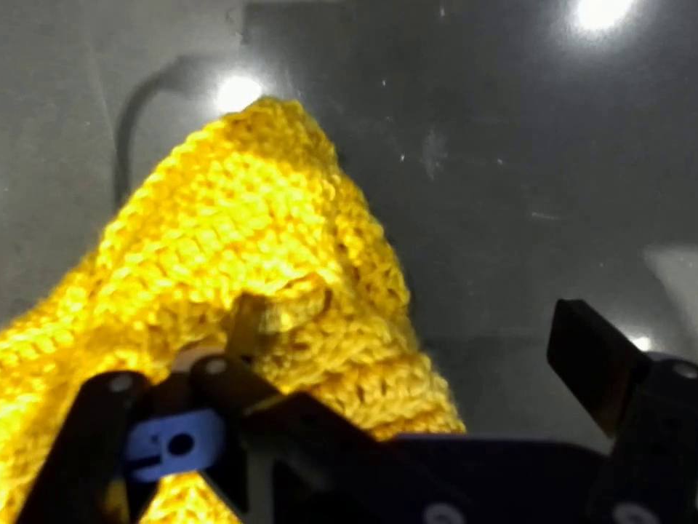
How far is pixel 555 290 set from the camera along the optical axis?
19.9 cm

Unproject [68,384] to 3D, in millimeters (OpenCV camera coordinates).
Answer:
(-89, 39, 163)

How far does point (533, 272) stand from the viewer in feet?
0.652

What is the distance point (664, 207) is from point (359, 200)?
0.108m

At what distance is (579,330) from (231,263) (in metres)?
0.100

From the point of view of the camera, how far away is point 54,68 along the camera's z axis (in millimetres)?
203

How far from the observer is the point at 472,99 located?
19.7 cm

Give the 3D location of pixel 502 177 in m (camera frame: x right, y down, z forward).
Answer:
(0.055, -0.030, 0.198)

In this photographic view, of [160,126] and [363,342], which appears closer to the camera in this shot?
[363,342]

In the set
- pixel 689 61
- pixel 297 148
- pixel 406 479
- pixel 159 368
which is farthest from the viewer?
pixel 689 61

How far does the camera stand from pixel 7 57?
0.669ft

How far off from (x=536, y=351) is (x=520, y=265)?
0.032 meters

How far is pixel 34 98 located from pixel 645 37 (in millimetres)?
228

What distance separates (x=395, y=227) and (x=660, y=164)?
94 mm

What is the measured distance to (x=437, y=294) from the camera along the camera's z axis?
20.1 cm

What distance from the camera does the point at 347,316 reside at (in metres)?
0.162

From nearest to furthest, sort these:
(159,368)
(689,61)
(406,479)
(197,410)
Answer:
1. (406,479)
2. (197,410)
3. (159,368)
4. (689,61)

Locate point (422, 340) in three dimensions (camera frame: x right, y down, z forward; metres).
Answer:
(0.027, 0.030, 0.202)

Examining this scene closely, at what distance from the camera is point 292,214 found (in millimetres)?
165

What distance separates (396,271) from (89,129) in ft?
0.435

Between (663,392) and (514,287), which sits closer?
(663,392)

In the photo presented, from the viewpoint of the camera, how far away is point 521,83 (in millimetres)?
196

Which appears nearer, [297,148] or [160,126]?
[297,148]
